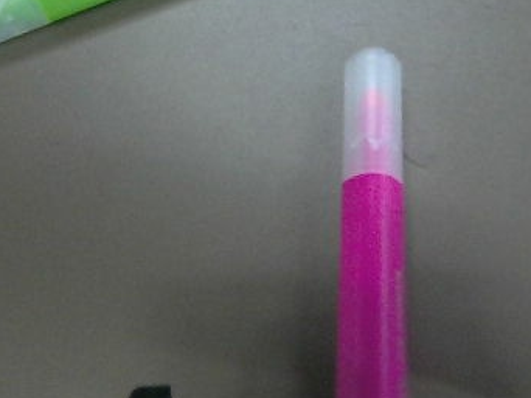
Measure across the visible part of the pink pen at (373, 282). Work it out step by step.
True size: about 1.5 cm
Edge pixels: (340, 282), (402, 282)
Size in the image = 402 - 340 = 62 px
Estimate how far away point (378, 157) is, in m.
0.181
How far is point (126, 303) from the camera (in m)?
0.179
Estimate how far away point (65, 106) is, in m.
0.202
